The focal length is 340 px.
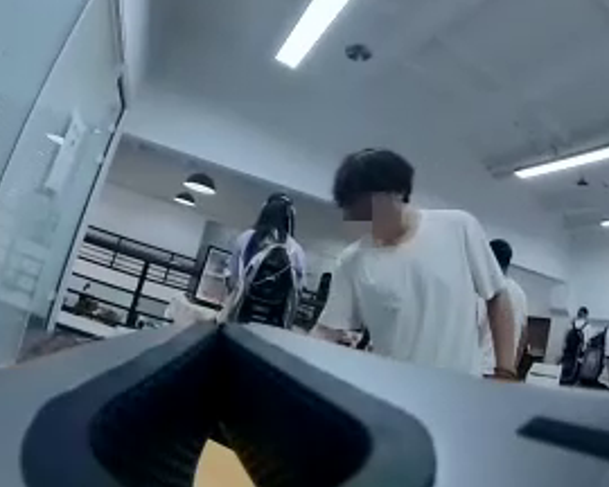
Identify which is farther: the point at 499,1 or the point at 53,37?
the point at 499,1

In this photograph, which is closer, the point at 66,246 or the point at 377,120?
the point at 66,246

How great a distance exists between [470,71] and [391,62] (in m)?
0.878

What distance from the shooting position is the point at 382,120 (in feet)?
14.679

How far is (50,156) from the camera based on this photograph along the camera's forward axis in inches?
54.70

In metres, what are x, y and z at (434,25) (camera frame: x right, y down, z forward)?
(1.350, -1.985, 2.857)

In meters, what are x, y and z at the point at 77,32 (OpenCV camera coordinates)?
(-0.979, -0.915, 1.082)

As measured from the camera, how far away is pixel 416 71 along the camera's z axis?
356.8 centimetres

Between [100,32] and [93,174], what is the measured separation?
1652mm

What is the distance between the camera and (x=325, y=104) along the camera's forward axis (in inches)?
161.23

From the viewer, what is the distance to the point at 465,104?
4006 mm

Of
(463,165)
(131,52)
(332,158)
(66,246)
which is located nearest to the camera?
(131,52)

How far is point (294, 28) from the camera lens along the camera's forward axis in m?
2.141

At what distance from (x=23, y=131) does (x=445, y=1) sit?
3337 millimetres

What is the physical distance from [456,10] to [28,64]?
334.9cm

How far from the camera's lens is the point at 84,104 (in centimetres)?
161.0

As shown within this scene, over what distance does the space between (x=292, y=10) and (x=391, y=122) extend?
2226 mm

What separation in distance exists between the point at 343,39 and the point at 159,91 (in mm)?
2096

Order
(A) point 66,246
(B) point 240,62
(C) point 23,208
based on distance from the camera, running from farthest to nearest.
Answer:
(B) point 240,62 → (A) point 66,246 → (C) point 23,208

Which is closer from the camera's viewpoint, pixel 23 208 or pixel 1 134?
pixel 1 134

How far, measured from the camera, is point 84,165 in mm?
2184

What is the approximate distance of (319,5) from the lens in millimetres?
1874

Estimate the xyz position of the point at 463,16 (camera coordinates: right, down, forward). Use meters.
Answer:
(1.580, -1.963, 2.679)
